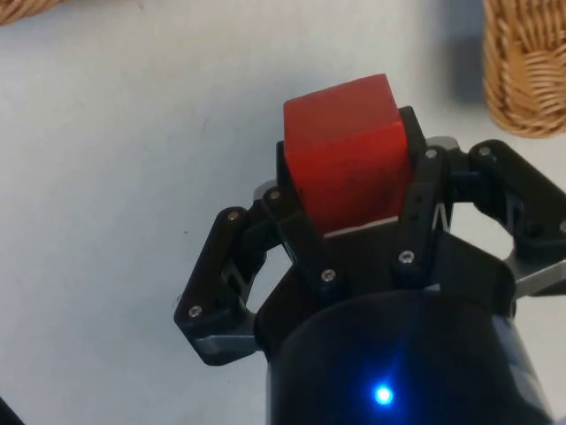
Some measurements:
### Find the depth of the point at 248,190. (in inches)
It's 16.3 in away.

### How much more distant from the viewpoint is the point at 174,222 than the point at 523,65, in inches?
Something like 3.9 in.

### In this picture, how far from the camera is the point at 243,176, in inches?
Looks like 16.0 in.

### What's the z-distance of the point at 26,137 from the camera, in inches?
That's 15.3 in.

